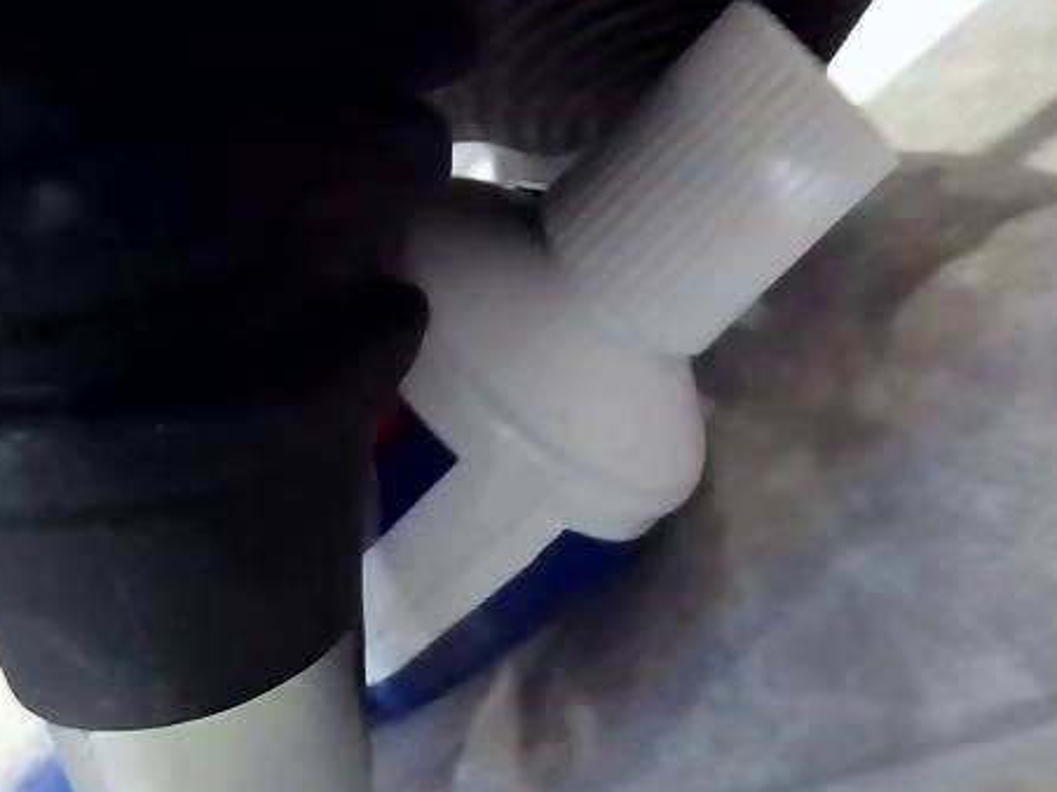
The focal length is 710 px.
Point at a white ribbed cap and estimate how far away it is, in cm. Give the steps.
Location: (741, 158)
Edge pixels: (636, 110), (786, 268)
Apparent size = √((786 - 636)² + (268 - 110)²) = 218 px
Real size ≈ 1.9 cm
Distance from the camera = focal length · real size / apparent size = 710 · 1.9 / 218 = 6.2 cm
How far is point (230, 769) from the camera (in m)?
0.08
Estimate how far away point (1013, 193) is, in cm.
7.9
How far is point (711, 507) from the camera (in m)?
0.08
